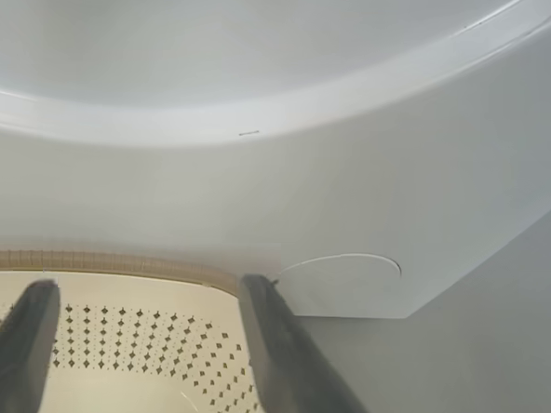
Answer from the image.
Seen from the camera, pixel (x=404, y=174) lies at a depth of 28.1 centimeters.
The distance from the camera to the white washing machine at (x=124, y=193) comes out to 25.6 centimeters.
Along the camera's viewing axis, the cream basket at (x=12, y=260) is 25.8 centimeters out.
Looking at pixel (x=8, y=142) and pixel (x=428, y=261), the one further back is pixel (x=428, y=261).
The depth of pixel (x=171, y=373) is 36.6 centimeters.
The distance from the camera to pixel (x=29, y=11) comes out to 17.9 centimeters.
